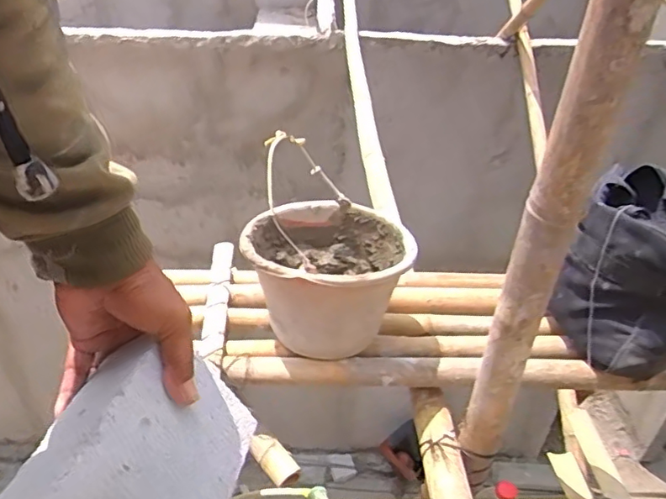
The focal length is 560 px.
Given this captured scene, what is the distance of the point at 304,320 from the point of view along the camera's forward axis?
931 millimetres

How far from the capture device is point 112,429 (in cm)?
37.9

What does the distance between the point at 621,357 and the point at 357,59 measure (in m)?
1.961

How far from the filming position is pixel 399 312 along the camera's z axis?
1163 mm

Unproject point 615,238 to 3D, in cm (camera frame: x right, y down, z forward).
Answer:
(47.0, -1.9, 94.9)

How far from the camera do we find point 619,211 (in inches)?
38.19

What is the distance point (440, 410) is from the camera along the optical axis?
982 millimetres

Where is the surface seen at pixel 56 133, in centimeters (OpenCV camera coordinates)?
(-17.2, -7.3, 34.7)

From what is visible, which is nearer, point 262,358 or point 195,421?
point 195,421

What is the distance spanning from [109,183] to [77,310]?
115 millimetres

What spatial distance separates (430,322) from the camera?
43.90 inches

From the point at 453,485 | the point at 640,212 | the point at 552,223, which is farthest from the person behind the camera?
the point at 640,212

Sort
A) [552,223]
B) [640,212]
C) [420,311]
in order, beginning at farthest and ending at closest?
[420,311] → [640,212] → [552,223]

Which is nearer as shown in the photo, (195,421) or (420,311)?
(195,421)

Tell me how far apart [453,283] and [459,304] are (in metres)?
0.079

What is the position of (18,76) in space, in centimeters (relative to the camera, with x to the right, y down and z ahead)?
(-18.2, -10.0, 32.1)

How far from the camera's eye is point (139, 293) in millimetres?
422

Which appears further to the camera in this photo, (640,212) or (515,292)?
(640,212)

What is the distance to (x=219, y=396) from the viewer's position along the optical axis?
47.6 centimetres

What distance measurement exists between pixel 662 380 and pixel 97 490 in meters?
1.002

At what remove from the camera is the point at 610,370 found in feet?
3.235

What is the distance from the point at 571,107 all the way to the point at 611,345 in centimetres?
56.7

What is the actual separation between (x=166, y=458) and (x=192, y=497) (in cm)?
3.6
